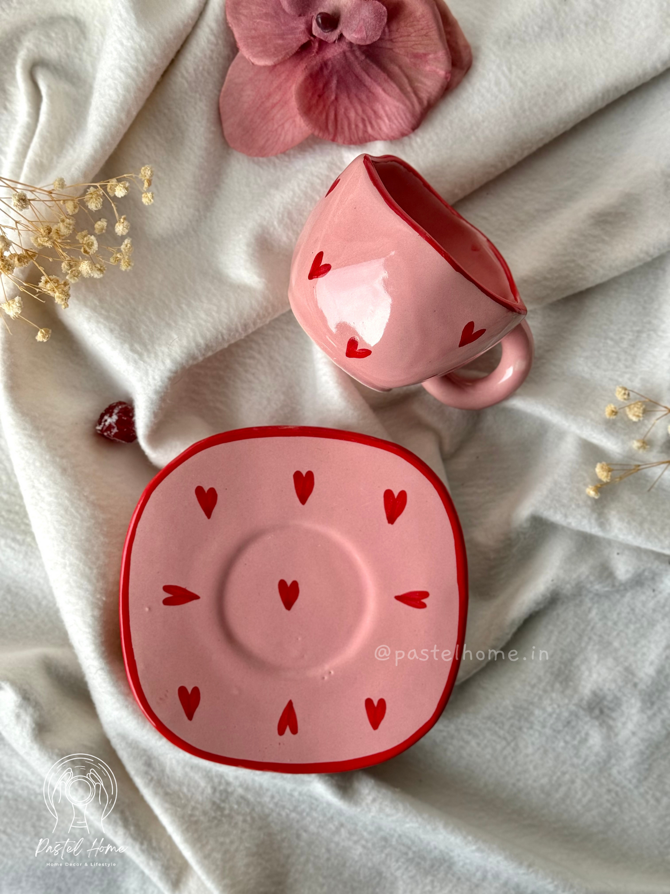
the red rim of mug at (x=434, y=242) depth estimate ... 34.3 centimetres
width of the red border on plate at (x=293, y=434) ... 15.4 centimetres
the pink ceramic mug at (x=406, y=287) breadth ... 10.9 centimetres
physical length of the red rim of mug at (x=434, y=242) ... 8.8 centimetres
